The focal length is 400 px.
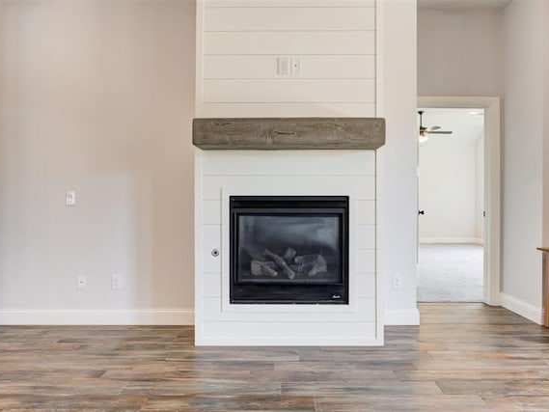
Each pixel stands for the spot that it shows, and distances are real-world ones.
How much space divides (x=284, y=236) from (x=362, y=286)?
2.12 ft

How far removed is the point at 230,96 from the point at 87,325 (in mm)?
2180

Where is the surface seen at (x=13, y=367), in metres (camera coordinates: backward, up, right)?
(-2.46, -0.98, -1.59)

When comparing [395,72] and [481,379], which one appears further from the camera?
[395,72]

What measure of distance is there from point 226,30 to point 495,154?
2.90m

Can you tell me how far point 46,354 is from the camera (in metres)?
2.66

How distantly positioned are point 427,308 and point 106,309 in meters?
2.90

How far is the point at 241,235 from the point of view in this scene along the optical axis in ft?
9.27

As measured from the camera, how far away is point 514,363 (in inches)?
96.9

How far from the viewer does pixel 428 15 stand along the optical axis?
3.98m

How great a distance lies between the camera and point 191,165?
3298 millimetres

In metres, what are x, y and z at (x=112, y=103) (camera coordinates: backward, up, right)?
(-3.32, 0.85, -1.34)

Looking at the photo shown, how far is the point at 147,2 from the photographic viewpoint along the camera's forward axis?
3322mm

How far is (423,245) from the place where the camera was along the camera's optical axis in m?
9.58

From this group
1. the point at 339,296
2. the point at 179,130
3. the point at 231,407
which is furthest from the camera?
the point at 179,130

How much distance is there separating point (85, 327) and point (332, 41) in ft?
9.58

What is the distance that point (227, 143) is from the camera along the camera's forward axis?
2.61 meters

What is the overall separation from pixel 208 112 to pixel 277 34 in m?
0.73

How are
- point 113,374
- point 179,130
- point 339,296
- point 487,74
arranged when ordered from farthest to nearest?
point 487,74, point 179,130, point 339,296, point 113,374

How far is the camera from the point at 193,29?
131 inches

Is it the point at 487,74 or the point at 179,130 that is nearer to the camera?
the point at 179,130

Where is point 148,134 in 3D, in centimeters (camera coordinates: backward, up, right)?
(-330, 59, -104)

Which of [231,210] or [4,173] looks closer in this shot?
[231,210]
